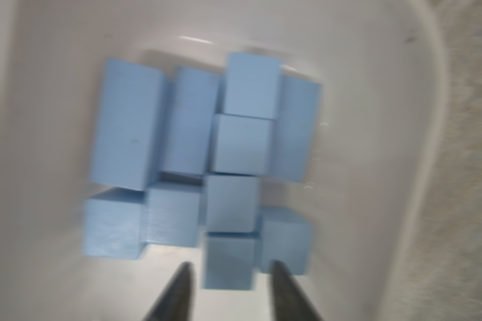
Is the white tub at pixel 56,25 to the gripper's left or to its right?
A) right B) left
B) left
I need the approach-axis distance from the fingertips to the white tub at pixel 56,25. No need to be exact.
3 cm
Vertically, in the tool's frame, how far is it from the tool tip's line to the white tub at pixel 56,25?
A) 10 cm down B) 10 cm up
B) 10 cm up
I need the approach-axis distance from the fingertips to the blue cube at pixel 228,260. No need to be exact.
1 cm
